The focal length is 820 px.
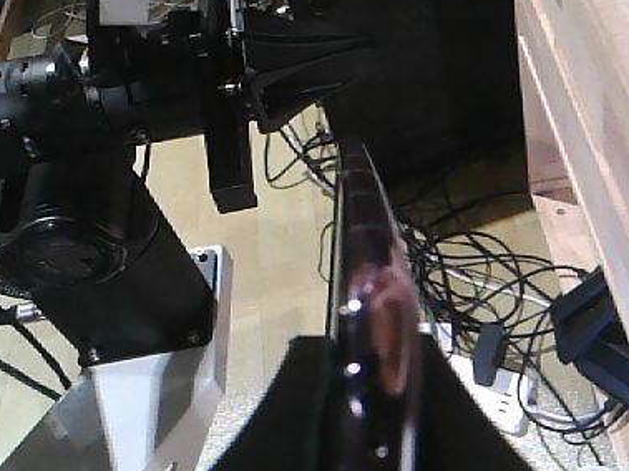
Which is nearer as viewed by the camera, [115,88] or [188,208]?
[115,88]

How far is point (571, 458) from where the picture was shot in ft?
4.048

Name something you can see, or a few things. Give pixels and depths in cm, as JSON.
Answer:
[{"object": "power strip", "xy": [495, 385], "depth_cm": 129.2}, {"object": "phone", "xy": [370, 301], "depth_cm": 10.0}]

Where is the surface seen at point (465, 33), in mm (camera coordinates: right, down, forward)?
(258, -343, 1373)

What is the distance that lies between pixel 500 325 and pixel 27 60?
100.9 cm

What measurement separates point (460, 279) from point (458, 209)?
0.162m

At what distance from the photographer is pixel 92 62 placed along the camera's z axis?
404 millimetres

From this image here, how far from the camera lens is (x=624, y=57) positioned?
0.622 metres

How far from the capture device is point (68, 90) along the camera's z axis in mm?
411

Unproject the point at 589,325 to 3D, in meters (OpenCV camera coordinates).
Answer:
(0.383, 0.126, 1.135)

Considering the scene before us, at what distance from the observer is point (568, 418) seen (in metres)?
1.259

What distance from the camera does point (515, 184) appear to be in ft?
5.150

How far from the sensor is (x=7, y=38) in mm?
2220

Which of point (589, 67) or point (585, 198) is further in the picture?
point (585, 198)

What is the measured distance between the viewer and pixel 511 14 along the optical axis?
1361mm

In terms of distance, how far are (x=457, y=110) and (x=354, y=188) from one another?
4.616 ft

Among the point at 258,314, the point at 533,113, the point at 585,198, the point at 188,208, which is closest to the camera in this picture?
the point at 585,198

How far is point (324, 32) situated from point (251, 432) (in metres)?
0.358
